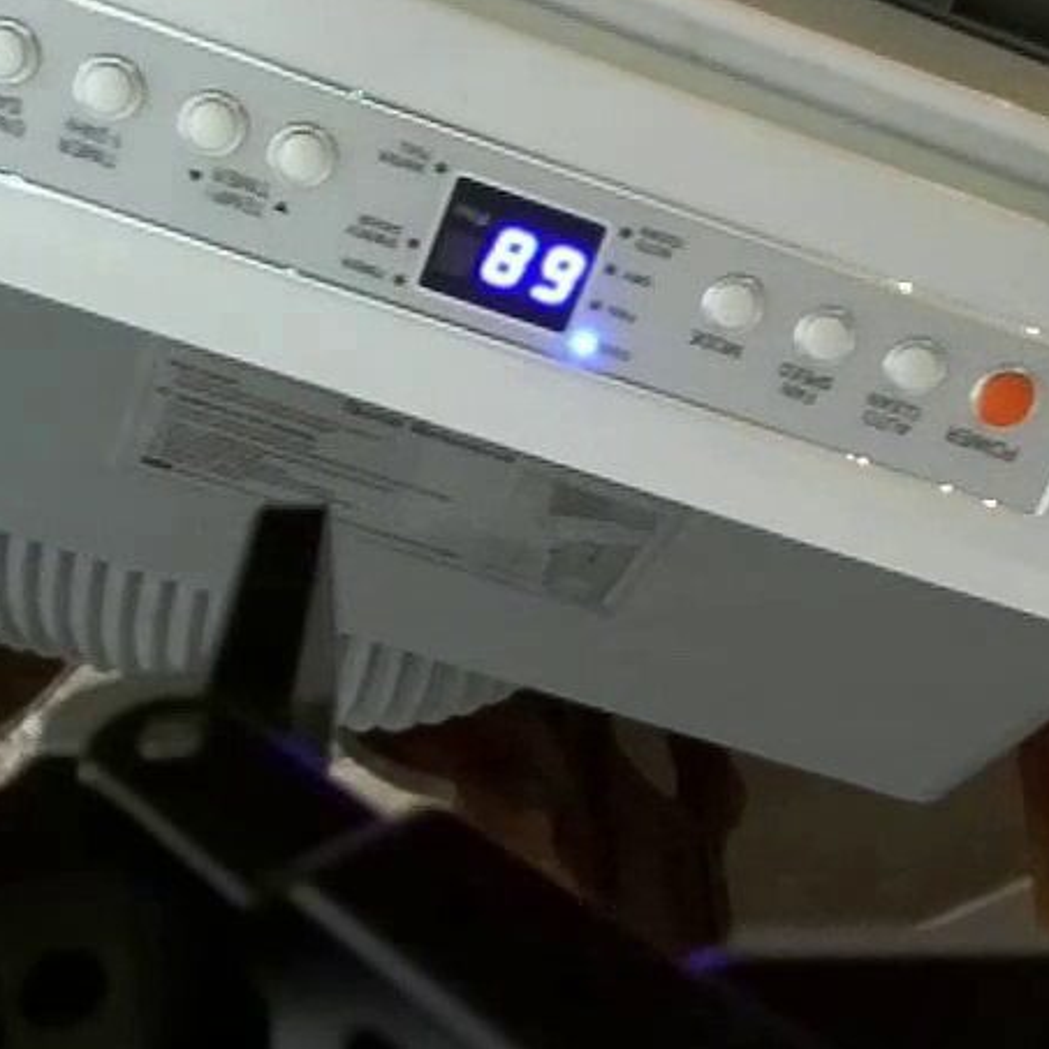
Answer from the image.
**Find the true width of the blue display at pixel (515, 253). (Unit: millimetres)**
Maybe 40mm.

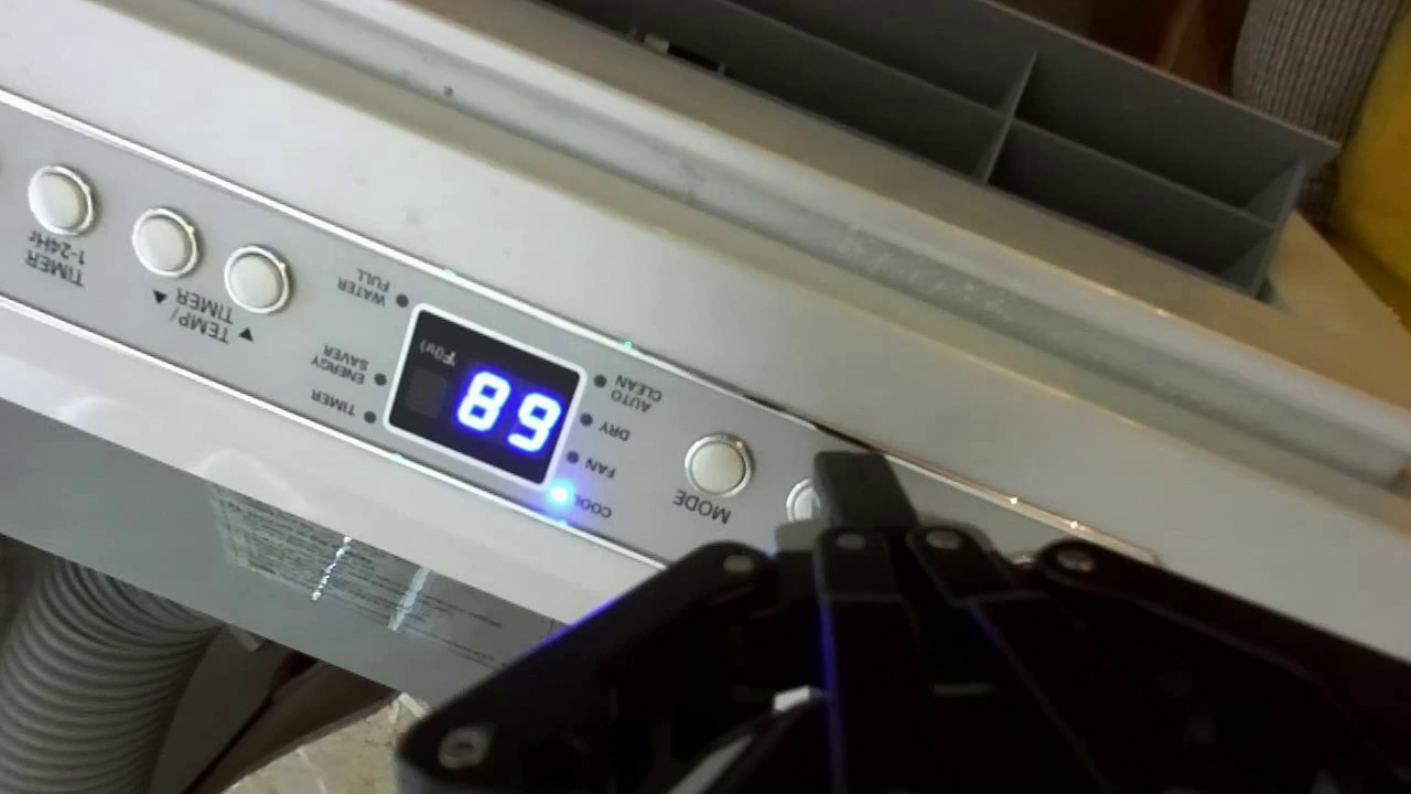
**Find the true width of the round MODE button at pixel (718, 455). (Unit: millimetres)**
Maybe 15mm.

